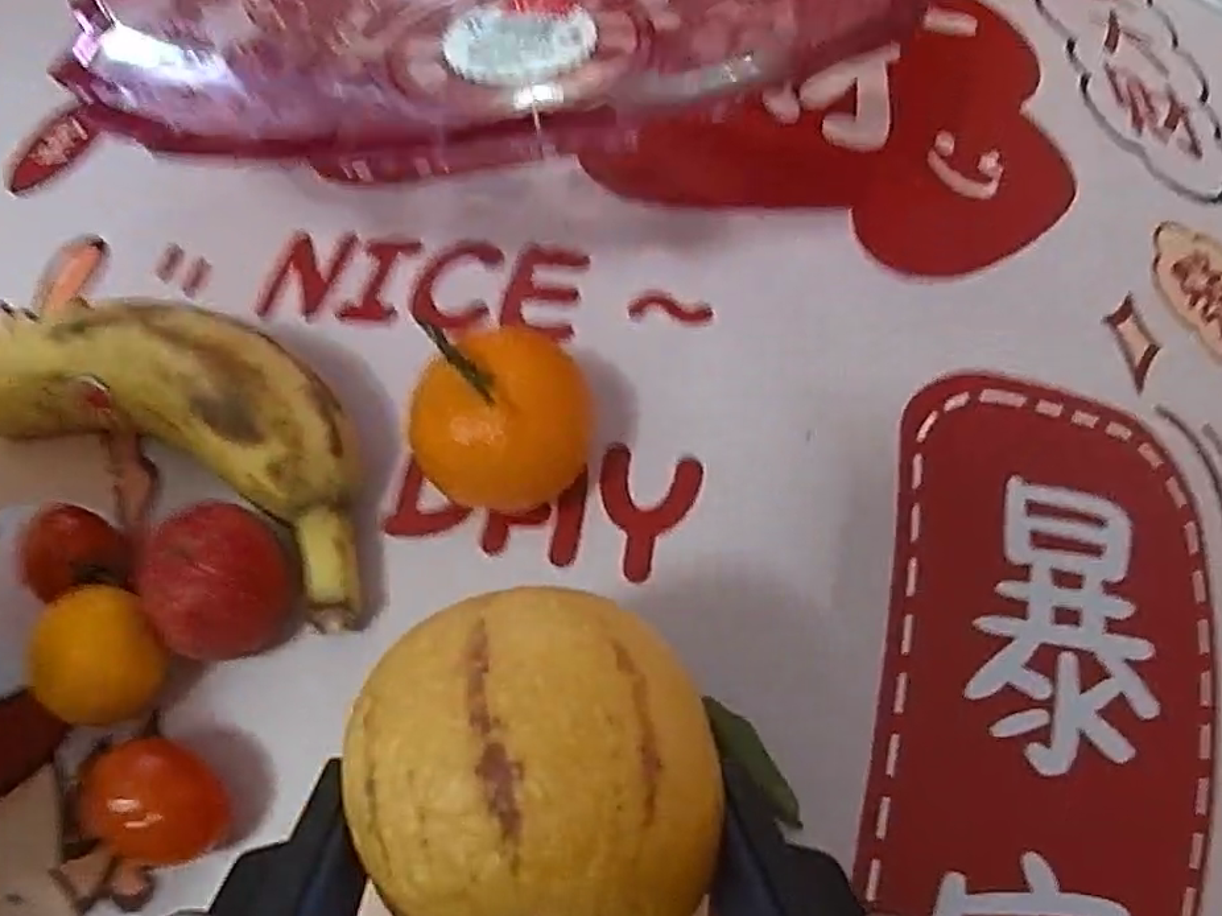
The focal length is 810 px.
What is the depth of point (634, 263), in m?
0.197
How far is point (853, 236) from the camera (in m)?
0.194
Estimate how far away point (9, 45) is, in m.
0.311
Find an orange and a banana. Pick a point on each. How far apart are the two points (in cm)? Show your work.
Orange: pixel (499, 419), depth ≈ 15.2 cm
Banana: pixel (205, 383), depth ≈ 16.4 cm
Gap across the image ≈ 6.7 cm
Depth gap = 16.4 − 15.2 = 1.2 cm
Total distance = √(gap across the image² + depth gap²) = √(6.7² + 1.2²) = 6.8 cm
